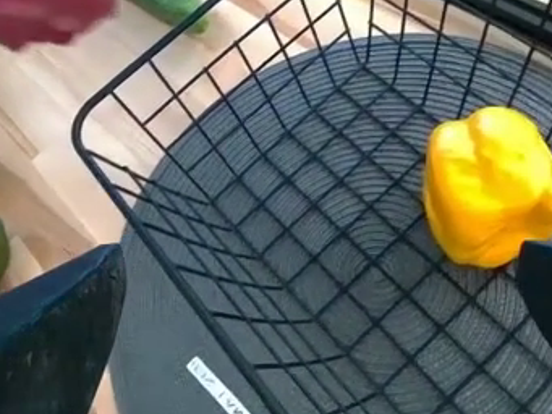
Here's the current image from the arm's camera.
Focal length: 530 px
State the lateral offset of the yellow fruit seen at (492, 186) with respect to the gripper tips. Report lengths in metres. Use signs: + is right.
0.101
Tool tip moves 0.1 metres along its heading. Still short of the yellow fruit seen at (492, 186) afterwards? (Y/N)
Y
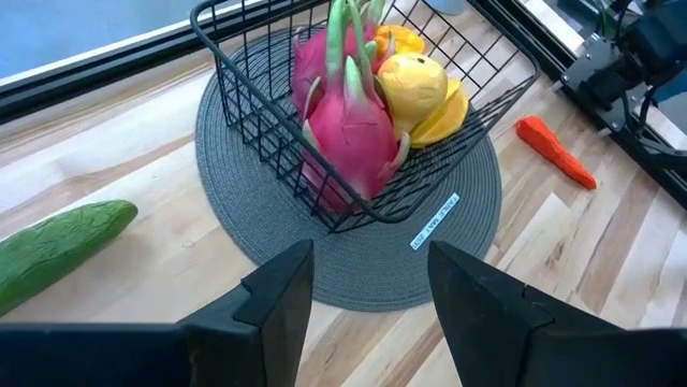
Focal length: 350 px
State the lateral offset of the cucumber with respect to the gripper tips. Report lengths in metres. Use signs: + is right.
-0.214
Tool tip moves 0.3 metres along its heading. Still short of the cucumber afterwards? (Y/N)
N
